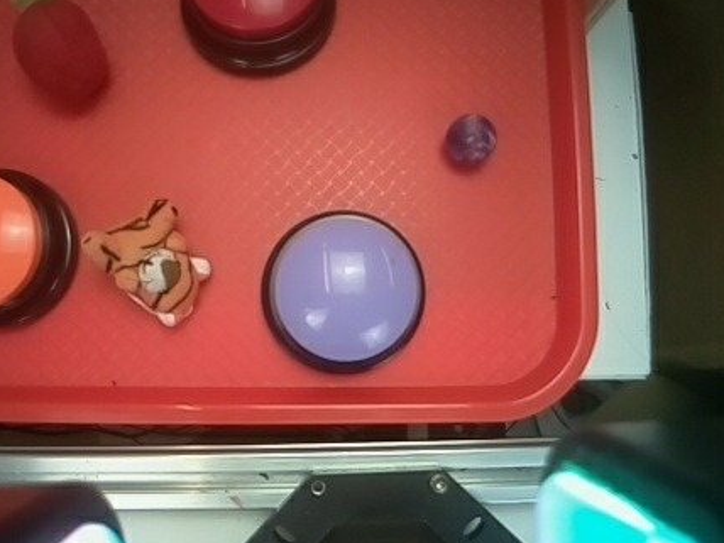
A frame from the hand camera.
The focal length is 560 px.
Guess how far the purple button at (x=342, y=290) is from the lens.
28.2 cm.

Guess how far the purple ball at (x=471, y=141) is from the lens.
30.4 cm.

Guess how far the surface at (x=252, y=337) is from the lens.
30.4 cm.

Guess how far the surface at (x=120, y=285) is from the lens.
28.0 cm.

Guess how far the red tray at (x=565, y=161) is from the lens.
32.4 cm.

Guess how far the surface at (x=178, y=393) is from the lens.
29.4 cm.

